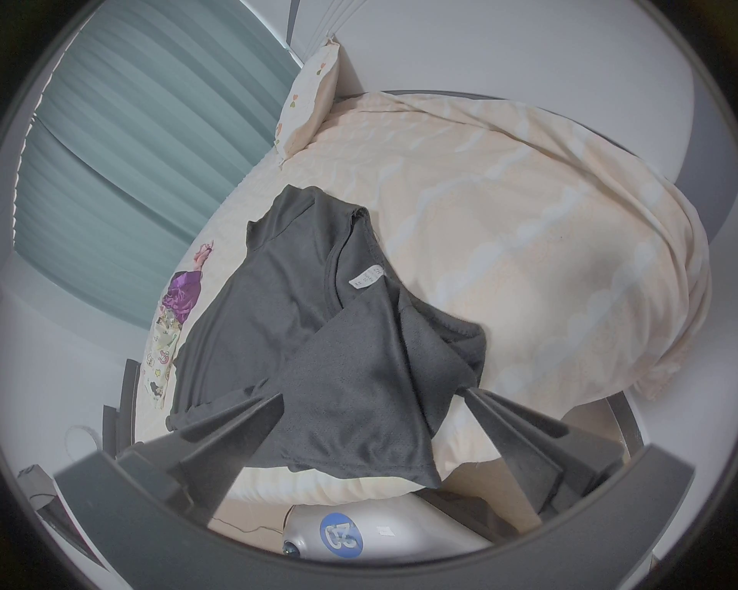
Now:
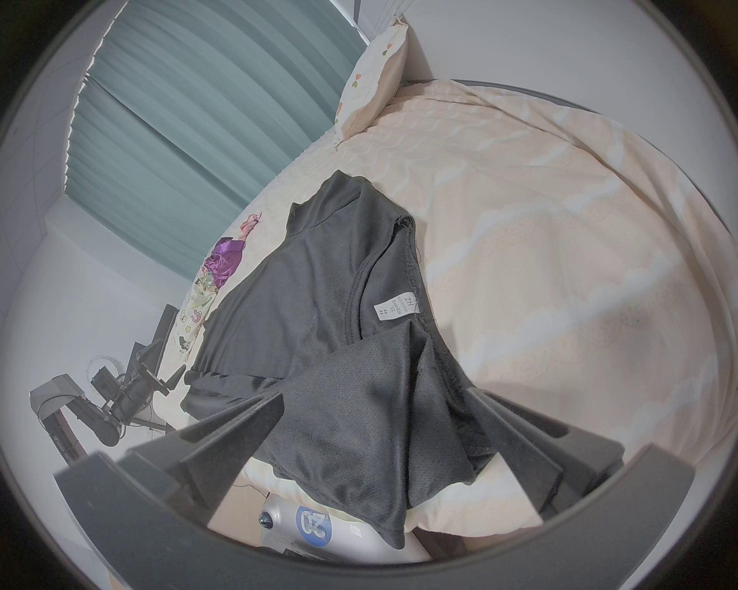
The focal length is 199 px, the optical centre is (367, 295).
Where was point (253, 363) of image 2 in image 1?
[239, 377]
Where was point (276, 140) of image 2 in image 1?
[217, 168]
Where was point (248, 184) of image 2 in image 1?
[191, 218]
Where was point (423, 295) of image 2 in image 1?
[387, 266]
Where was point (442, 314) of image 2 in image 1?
[407, 275]
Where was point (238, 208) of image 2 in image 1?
[185, 243]
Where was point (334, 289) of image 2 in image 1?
[308, 281]
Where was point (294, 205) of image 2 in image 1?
[250, 223]
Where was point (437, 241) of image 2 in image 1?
[389, 222]
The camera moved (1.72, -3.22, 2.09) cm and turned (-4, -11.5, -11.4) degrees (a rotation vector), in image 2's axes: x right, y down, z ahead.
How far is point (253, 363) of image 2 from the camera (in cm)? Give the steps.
In image 1: (239, 377)
Lens distortion: too large to triangulate
Depth by eye ≈ 23.9 cm
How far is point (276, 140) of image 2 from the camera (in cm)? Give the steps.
In image 1: (217, 168)
Lens distortion: too large to triangulate
Depth by eye ≈ 118.6 cm
